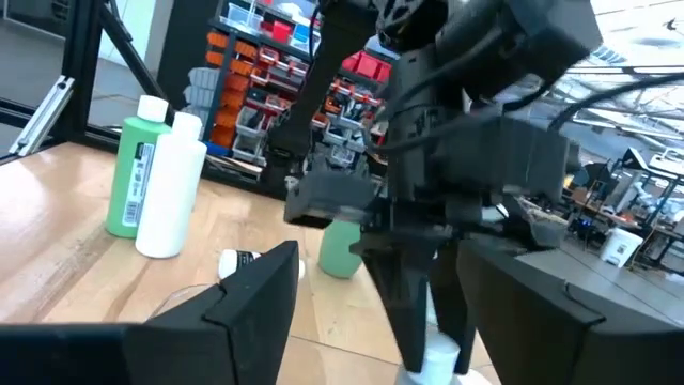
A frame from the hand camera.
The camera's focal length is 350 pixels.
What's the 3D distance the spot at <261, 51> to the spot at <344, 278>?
2082 mm
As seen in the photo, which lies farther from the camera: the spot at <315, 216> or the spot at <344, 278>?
the spot at <344, 278>
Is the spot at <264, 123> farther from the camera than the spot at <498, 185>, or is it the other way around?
the spot at <264, 123>
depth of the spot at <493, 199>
200 mm
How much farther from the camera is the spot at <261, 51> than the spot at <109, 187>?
1725 mm
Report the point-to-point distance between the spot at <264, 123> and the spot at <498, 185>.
2211 mm
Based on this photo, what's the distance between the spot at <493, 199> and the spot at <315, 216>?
104 mm
